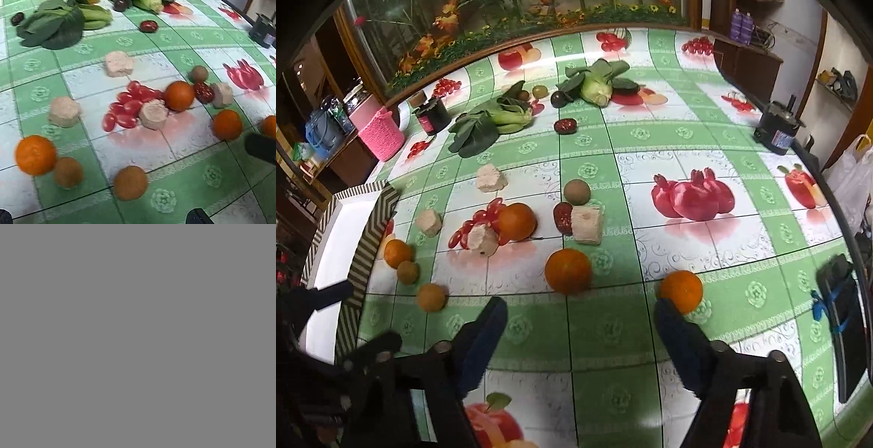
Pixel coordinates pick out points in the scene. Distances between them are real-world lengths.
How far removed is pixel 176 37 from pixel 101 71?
149mm

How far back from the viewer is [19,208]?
132mm

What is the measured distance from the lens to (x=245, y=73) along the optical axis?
0.301 metres

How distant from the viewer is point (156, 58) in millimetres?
265

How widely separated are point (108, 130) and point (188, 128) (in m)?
0.082

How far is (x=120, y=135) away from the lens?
0.189 metres

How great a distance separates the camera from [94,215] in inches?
5.62

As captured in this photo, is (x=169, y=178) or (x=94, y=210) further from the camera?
(x=169, y=178)

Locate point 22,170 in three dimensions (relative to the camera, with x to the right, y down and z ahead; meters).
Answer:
(-0.086, 0.042, 0.134)

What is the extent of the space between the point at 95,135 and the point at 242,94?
0.209 meters

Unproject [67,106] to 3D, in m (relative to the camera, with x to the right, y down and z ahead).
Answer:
(-0.063, -0.006, 0.178)

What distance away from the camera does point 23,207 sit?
0.437ft

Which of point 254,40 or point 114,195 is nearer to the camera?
point 114,195

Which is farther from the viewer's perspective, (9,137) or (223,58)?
(223,58)

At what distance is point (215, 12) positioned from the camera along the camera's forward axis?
0.435 m

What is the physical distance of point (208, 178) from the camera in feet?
0.595

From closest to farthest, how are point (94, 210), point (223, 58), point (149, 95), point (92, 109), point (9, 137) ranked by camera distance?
point (94, 210), point (9, 137), point (92, 109), point (149, 95), point (223, 58)

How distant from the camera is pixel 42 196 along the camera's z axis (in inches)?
5.62

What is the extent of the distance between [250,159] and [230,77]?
4.98 inches

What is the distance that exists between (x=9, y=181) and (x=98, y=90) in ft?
0.412

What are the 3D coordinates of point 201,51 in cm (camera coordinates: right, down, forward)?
(10.0, -9.6, 30.3)

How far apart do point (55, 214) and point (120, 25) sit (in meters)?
0.273

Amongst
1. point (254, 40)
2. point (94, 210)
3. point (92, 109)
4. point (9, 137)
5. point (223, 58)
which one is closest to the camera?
point (94, 210)
